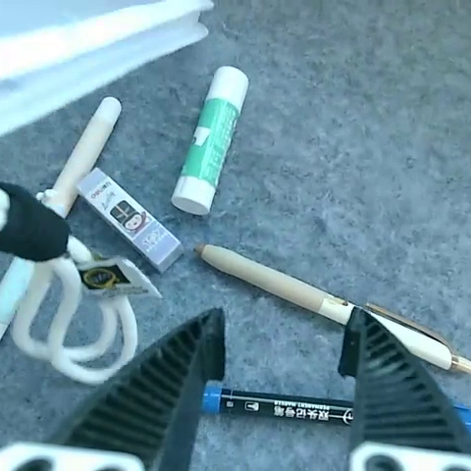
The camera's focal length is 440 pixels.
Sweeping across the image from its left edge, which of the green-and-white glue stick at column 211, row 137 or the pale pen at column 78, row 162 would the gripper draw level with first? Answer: The pale pen.
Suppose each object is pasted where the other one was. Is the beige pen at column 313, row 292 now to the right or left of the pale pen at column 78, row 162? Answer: Left.
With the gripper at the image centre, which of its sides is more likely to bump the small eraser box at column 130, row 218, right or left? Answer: Left.
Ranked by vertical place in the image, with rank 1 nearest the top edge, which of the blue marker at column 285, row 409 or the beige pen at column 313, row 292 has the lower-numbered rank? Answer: The beige pen.
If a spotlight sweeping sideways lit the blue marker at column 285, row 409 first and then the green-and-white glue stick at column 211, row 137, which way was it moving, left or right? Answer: Left.
